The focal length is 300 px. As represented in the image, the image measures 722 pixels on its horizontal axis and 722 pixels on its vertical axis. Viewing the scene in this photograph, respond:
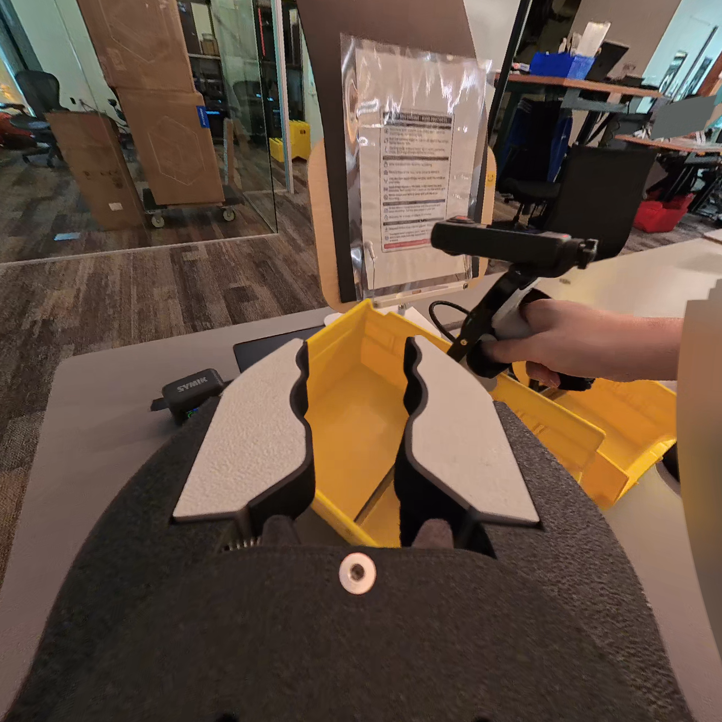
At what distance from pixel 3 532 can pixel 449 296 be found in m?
1.523

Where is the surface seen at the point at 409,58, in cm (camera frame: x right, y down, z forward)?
(6.1, -38.4, 38.5)

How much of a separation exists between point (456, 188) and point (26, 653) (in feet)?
2.413

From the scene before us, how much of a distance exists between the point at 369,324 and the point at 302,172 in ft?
16.400

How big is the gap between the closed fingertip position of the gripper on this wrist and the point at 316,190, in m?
0.340

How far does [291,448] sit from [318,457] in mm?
313

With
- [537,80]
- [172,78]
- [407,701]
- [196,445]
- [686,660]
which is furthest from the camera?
[172,78]

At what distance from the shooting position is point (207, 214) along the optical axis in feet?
9.774

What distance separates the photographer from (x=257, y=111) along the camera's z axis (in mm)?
4302

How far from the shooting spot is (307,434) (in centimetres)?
7.9

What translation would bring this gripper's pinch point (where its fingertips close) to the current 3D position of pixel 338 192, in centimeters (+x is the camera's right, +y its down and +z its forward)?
(-2.9, -22.0, 26.7)

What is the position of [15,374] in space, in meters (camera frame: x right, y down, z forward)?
(-1.571, 0.061, 1.379)

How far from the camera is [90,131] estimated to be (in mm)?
2166

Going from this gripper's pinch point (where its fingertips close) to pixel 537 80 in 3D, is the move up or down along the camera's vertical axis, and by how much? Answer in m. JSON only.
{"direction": "up", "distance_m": 1.726}

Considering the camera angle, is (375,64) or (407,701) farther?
(375,64)

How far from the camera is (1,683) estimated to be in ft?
0.835

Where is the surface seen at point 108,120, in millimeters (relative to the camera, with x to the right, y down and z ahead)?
(-1903, -1816, 2283)

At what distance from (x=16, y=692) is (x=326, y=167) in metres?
0.596

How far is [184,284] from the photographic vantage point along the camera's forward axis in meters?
2.040

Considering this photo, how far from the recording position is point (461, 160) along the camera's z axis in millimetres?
476

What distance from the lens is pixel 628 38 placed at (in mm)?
4775

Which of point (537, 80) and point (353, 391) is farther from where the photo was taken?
point (537, 80)

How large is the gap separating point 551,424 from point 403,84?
1.492 feet

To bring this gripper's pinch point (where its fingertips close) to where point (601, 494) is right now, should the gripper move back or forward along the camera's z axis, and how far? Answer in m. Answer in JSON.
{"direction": "forward", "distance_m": 0.227}

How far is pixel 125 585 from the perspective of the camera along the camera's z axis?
51 mm

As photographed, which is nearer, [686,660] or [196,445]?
[196,445]

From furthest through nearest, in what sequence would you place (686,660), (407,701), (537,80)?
(537,80) → (686,660) → (407,701)
